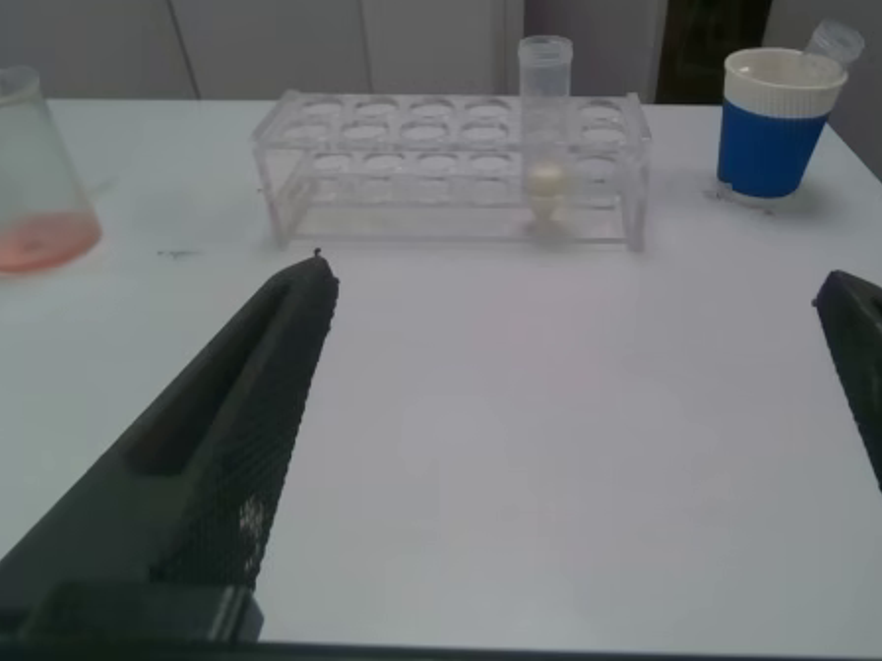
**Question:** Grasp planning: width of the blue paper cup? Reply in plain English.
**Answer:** Maybe 0.063 m.

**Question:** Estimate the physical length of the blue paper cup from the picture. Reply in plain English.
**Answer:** I make the blue paper cup about 0.102 m.

